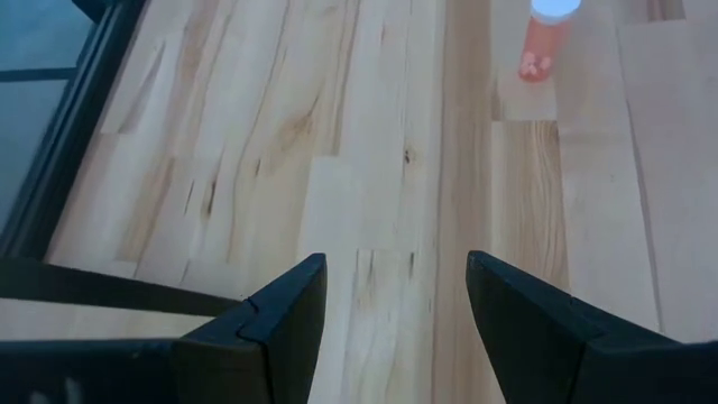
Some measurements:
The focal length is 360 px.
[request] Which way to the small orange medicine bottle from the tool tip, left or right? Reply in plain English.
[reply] Measured against the claw, the small orange medicine bottle lies right.
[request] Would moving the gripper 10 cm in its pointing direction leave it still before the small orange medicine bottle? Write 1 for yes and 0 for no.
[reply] 1
